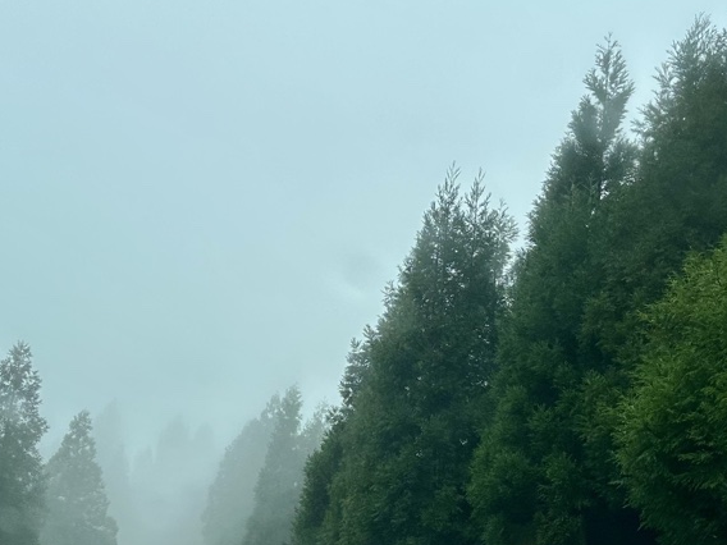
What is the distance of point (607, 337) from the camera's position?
24.8m

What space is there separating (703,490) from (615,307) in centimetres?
837

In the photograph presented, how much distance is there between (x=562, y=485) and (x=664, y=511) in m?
7.40

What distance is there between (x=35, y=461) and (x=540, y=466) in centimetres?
4084

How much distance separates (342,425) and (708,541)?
28.3m

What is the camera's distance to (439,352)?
34766 mm

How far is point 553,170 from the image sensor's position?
32.2m

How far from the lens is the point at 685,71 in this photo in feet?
83.7

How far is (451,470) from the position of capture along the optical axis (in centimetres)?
3315

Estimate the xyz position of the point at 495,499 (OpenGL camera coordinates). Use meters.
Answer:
(2.88, -4.94, -26.71)

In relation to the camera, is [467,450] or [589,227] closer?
[589,227]

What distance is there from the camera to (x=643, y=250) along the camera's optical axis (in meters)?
23.9

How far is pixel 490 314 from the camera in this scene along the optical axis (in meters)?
35.5

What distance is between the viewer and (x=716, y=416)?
1490 cm

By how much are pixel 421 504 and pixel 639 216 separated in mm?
11889

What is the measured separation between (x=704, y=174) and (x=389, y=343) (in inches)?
529

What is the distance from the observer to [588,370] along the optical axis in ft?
84.7

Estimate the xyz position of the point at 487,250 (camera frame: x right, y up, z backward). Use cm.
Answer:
(358, 63, -3603)

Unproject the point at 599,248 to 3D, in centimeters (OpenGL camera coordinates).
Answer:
(497, 49, -2615)
